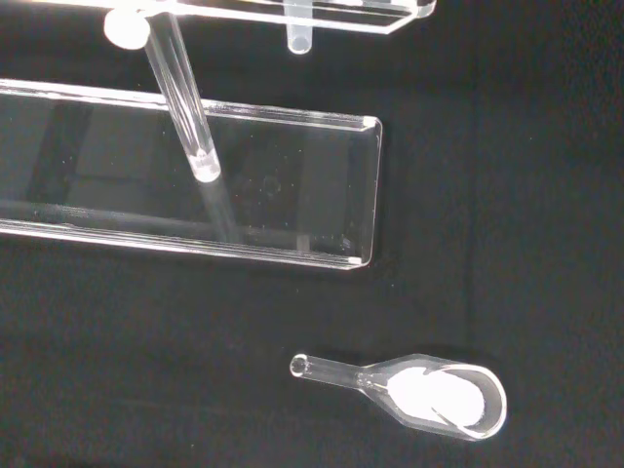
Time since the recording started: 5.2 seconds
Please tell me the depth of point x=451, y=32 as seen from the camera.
15.4 in
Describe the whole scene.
Clear plastic or glass items sit on a black surface. A see-through structure with a flat rectangular base and a slanted tube fills the upper left, and a clear scoop-like piece with something bright white in it lies at the lower right.
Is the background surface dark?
Yes, it is.
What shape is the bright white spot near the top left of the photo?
Round
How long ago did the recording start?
The recording started 5.2 seconds ago.
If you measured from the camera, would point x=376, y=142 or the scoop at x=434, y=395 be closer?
the scoop at x=434, y=395
